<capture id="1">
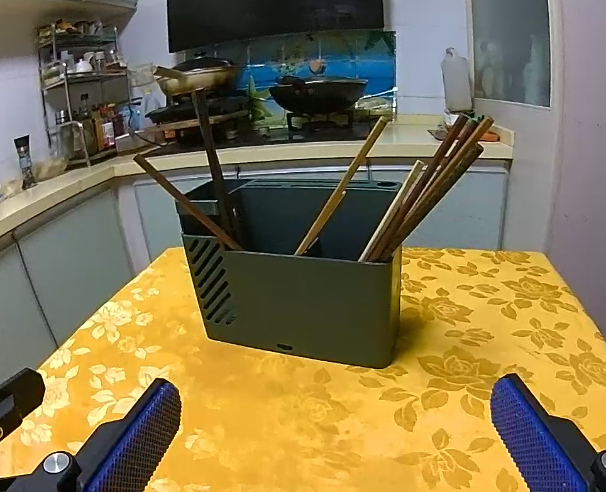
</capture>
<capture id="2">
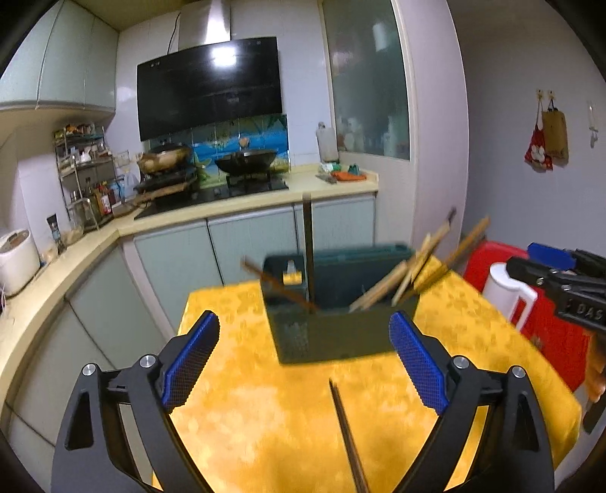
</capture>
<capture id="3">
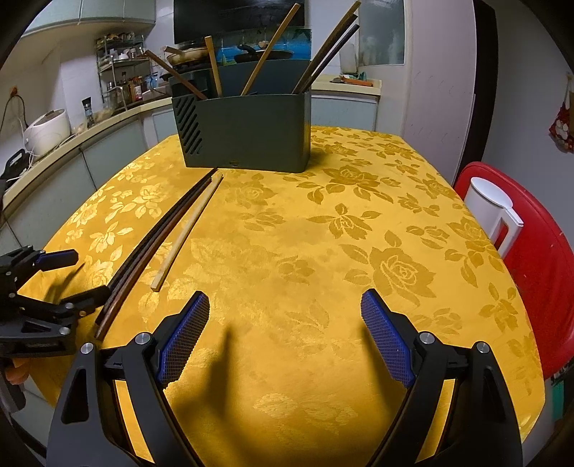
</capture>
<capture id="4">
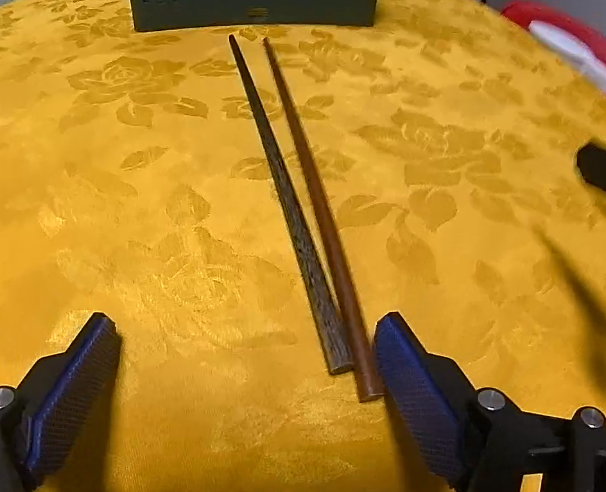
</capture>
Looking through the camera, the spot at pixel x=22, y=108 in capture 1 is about 108 centimeters away.
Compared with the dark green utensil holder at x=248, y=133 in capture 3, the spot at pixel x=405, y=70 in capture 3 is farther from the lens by 23 centimeters.
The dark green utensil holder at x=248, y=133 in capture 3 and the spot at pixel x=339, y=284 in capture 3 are 23 centimeters apart.
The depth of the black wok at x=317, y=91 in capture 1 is 109 centimeters.
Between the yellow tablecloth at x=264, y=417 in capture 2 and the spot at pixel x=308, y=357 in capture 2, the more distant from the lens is the spot at pixel x=308, y=357 in capture 2.
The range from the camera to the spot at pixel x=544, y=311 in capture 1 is 40 centimeters.
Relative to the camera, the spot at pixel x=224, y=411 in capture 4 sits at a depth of 11 centimeters.
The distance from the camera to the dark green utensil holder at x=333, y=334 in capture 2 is 30 centimeters.
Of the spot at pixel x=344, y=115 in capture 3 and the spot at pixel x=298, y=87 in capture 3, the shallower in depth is the spot at pixel x=298, y=87 in capture 3.
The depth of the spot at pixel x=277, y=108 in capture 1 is 153 centimeters.
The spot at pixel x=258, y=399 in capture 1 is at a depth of 33 centimeters.
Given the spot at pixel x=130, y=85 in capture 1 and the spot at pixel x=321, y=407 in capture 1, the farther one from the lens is the spot at pixel x=130, y=85 in capture 1.
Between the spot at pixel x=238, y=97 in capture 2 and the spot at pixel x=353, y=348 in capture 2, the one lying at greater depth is the spot at pixel x=238, y=97 in capture 2.
